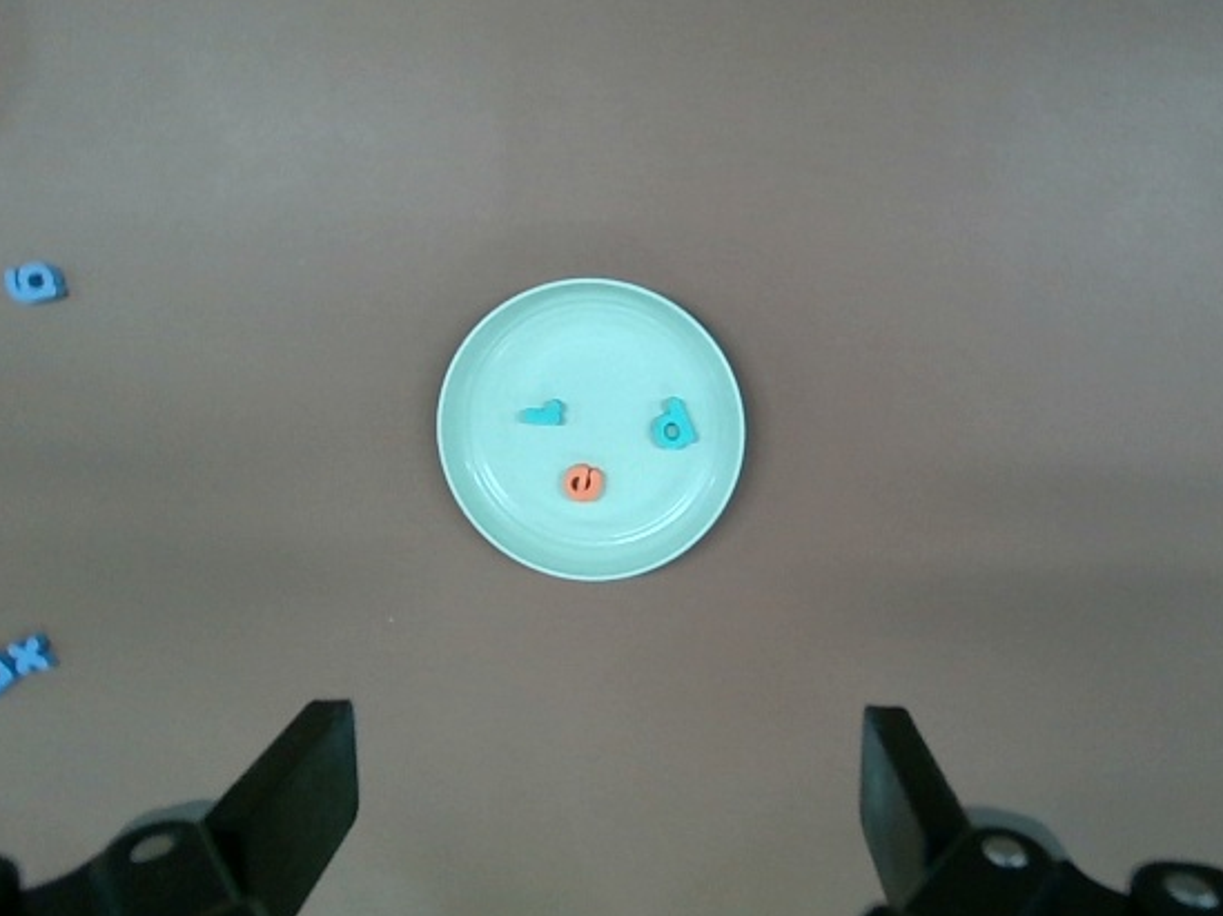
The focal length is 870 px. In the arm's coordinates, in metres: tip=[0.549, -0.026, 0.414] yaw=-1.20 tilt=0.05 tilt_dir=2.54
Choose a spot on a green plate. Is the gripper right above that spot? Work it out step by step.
Green plate: at (602, 353)
Where the gripper would land: (676, 413)
Error right in the picture ~ -0.048 m
Error up in the picture ~ 0.039 m
Picture right, in the arm's axes = (cos(yaw), sin(yaw)) = (cos(-1.20), sin(-1.20)) = (0.362, -0.932)
Picture up, in the arm's axes = (-sin(yaw), cos(yaw)) = (0.932, 0.362)
Move = error right * picture right + error up * picture up = -0.048 * (0.362, -0.932) + 0.039 * (0.932, 0.362) = (0.019, 0.059) m
Goal = tip + move = (0.549, -0.026) + (0.019, 0.059) = (0.568, 0.033) m
Distance to move = sqrt(0.019**2 + 0.059**2) = 0.062 m
Lined up (within 0.02 m)? 0.062 >= 0.02, so no
